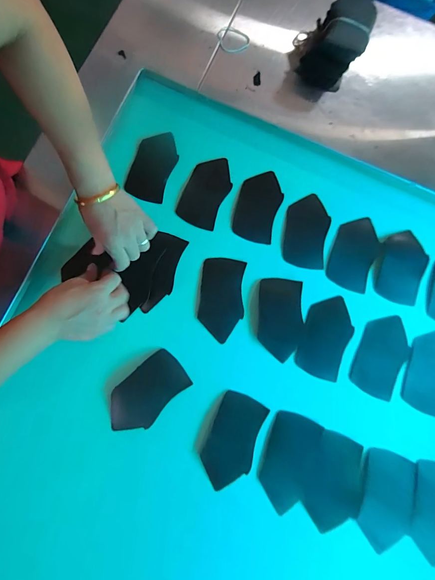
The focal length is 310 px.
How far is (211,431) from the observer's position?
0.507 m

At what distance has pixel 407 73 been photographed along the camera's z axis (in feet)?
5.496

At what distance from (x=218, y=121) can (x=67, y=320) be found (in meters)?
0.416

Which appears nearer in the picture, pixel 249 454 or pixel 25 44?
pixel 25 44

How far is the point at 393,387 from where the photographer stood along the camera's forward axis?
1.869 feet

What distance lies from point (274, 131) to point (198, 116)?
14.2 cm

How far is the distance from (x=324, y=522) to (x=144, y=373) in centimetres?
32.8

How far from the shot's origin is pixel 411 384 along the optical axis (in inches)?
24.47

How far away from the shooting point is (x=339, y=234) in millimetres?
561

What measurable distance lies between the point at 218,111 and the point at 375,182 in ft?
1.003

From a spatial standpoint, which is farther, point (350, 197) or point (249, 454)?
point (350, 197)

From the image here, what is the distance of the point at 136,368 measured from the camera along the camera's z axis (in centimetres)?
48.8

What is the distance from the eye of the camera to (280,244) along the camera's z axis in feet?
1.776

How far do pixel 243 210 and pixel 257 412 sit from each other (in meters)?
0.319

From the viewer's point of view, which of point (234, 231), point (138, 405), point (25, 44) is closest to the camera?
point (25, 44)

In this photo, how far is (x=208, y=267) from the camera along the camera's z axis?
1.697 ft

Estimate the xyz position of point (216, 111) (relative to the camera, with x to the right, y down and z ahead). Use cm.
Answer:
(-0.1, -32.7, 50.8)

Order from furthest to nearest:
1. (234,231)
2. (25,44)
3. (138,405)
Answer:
1. (234,231)
2. (138,405)
3. (25,44)

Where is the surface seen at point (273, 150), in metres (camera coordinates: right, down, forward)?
(0.099, -0.256, 0.533)

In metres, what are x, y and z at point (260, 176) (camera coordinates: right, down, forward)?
(0.073, -0.205, 0.530)

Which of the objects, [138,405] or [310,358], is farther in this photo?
[310,358]

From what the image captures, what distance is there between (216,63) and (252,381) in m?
0.579

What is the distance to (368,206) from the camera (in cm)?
56.4
